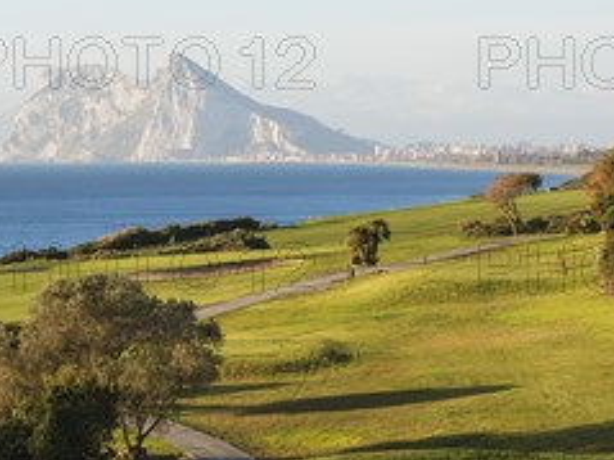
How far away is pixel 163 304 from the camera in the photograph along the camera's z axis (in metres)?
65.6

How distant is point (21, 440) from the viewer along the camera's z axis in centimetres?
5402

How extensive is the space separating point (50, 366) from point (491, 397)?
19166 millimetres

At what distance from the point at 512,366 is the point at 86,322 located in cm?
2313

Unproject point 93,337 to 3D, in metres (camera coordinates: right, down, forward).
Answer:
(-8.13, 4.11, 62.13)

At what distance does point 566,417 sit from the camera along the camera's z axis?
6375cm

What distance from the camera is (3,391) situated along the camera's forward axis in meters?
58.3

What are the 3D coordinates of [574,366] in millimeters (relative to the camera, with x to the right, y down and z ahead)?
(12089, 6191, 74852)

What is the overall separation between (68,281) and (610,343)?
27.5m

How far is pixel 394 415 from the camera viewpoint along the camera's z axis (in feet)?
220

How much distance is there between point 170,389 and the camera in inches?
2369

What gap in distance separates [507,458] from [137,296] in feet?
72.8

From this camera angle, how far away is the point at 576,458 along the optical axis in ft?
159

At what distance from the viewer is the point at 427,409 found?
221 feet

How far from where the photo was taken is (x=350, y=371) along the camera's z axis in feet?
256

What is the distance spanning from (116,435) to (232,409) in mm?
5733

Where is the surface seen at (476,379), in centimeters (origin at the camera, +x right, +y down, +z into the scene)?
(759, 669, 7375)

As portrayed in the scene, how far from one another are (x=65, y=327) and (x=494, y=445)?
16663 millimetres
